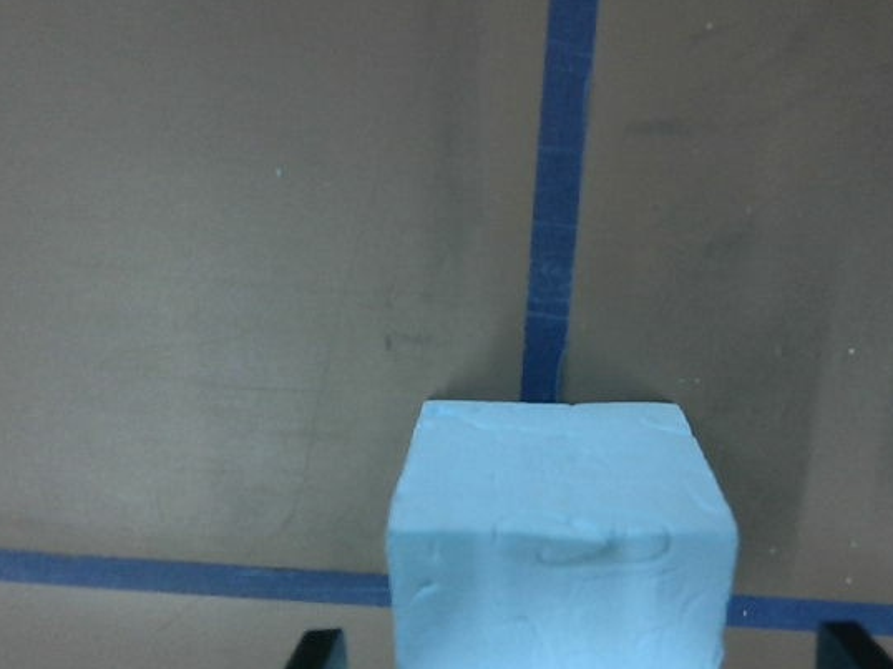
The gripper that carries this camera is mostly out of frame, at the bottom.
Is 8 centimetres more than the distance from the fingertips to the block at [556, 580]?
Yep

